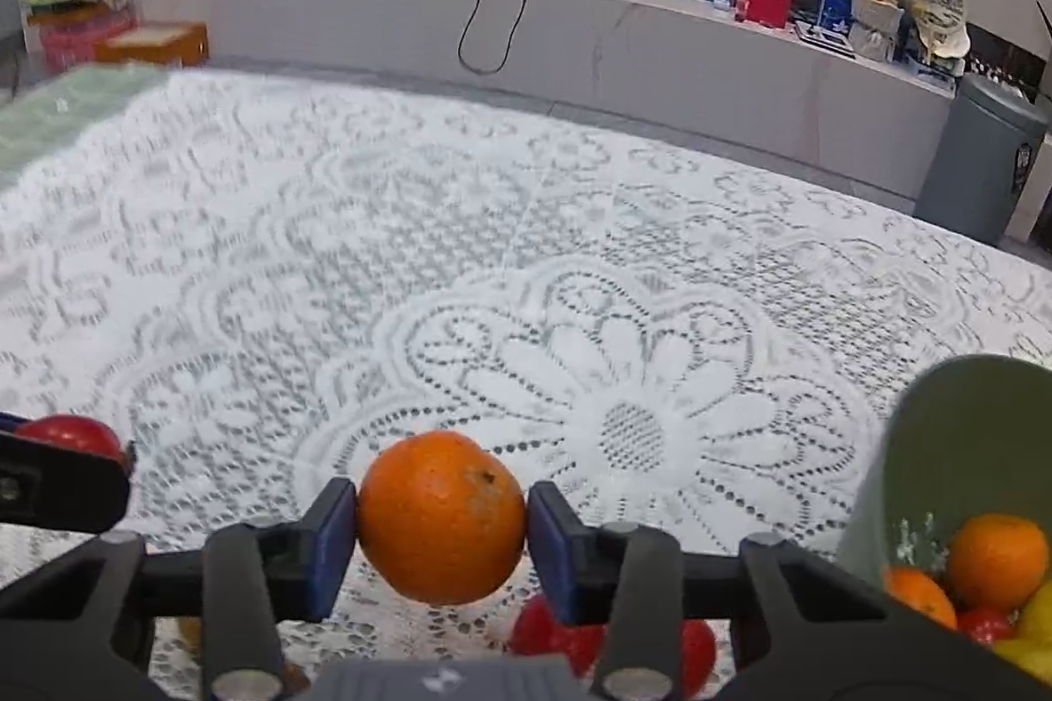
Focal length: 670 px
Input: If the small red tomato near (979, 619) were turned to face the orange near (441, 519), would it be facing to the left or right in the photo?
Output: Left.
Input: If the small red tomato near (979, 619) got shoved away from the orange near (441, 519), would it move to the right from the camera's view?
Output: Yes.
